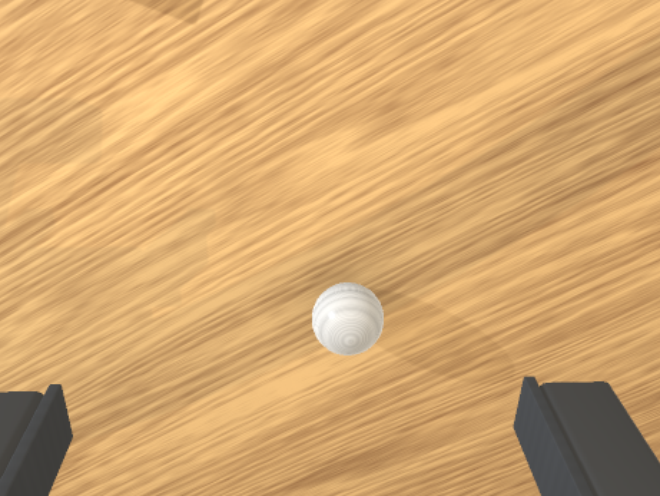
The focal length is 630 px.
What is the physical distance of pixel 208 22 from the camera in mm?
286

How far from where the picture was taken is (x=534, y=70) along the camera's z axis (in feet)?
0.998

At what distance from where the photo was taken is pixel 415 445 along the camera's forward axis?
427 mm

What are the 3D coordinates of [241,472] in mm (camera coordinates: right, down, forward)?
(-60, 152, 431)

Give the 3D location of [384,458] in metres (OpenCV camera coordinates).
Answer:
(0.037, 0.143, 0.431)

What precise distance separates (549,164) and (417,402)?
0.174 m

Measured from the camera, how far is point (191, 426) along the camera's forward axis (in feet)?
1.340

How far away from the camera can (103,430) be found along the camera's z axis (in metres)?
0.407

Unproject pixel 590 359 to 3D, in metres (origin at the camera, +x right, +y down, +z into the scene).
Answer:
(0.165, 0.070, 0.397)

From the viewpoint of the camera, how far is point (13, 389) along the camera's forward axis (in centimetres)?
38.6

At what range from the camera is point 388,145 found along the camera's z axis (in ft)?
1.050

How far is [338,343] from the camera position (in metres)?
0.332

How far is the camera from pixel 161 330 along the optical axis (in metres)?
0.370

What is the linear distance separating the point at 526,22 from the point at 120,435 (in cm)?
34.1
